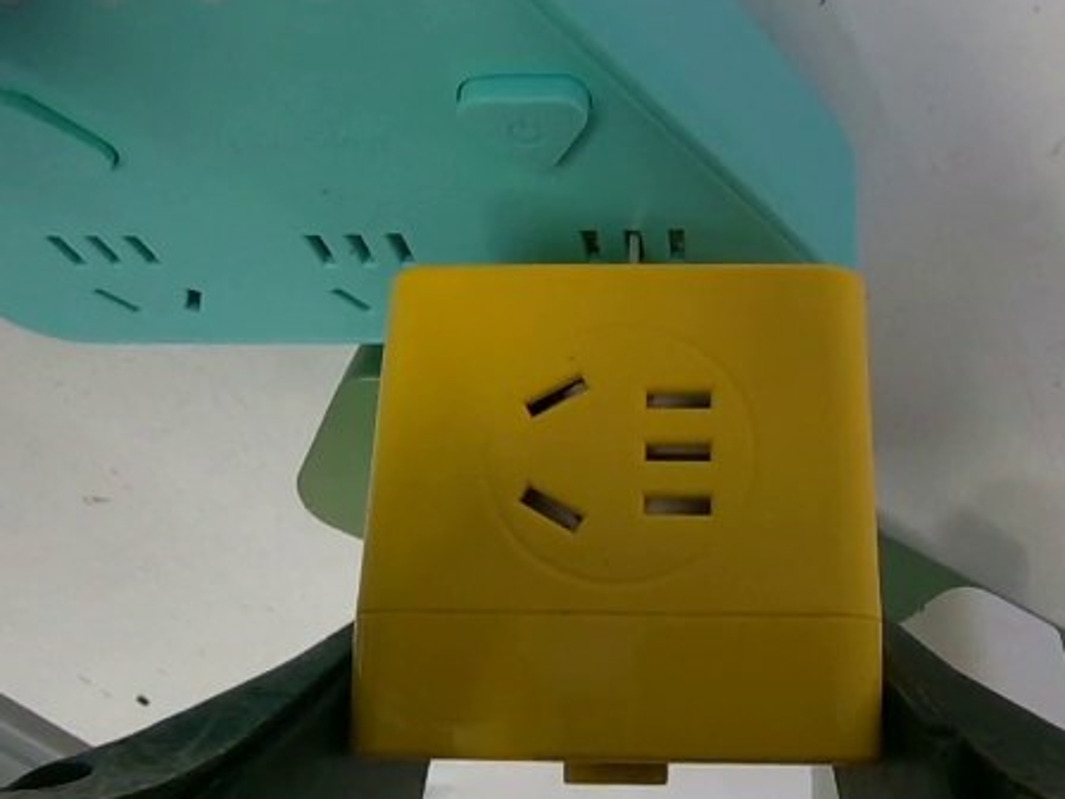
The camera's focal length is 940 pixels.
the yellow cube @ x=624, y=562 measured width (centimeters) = 5.6
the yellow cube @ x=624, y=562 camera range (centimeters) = 10.2
